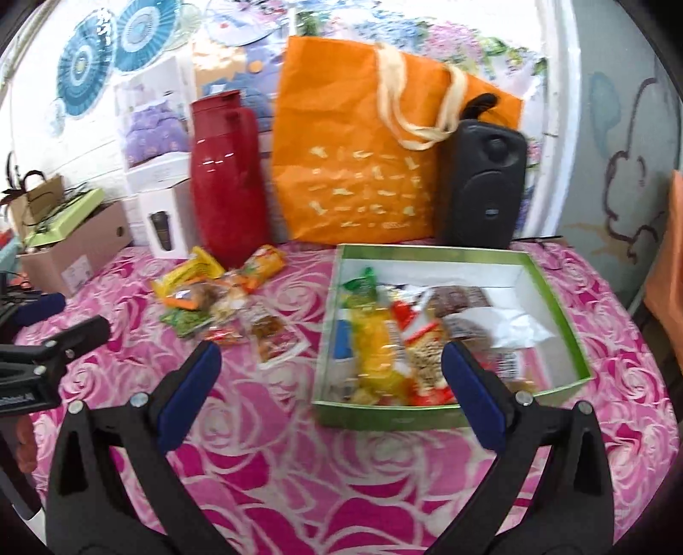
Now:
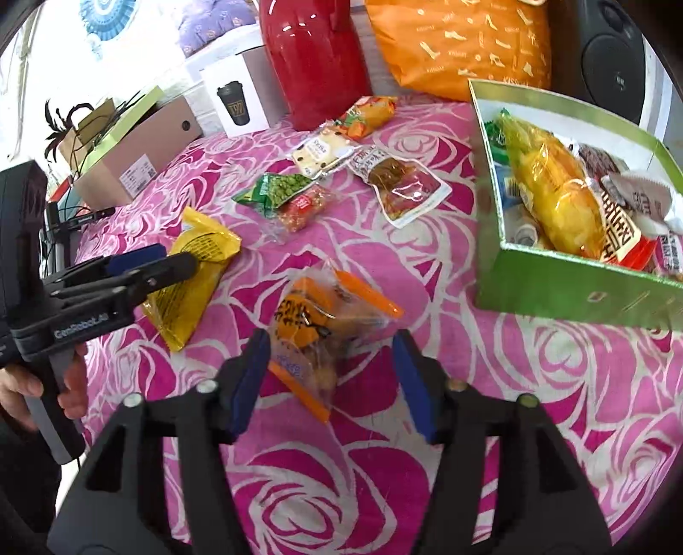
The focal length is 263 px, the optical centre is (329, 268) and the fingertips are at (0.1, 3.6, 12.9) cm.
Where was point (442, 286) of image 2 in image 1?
[297, 413]
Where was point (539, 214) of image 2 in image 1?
[361, 369]
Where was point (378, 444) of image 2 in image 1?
[259, 506]
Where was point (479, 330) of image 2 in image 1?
[323, 441]
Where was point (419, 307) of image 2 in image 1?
[280, 427]
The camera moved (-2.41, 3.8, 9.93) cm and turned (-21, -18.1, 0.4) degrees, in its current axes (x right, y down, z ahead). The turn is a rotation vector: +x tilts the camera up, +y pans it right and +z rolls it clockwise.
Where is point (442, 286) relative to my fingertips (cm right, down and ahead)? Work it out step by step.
In image 1: (297, 413)
Lens distortion: too large to triangulate
Estimated depth ≈ 15.6 cm
Right of the camera ≈ 7.1 cm
Down from the camera ≈ 1.2 cm
Offset = (right, down, depth) − fingertips = (7.1, 1.2, 15.6) − (0.1, 3.6, 12.9) = (7.0, -2.4, 2.7) cm
Is that point where the fingertips would close? no
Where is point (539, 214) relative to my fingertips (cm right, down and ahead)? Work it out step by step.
In image 1: (361, 369)
Lens distortion: too large to triangulate
Estimated depth ≈ 11.1 cm
Right of the camera ≈ 11.9 cm
Down from the camera ≈ -3.0 cm
Offset = (right, down, depth) − fingertips = (11.9, -3.0, 11.1) − (0.1, 3.6, 12.9) = (11.8, -6.6, -1.8) cm
Is that point where the fingertips would close? no
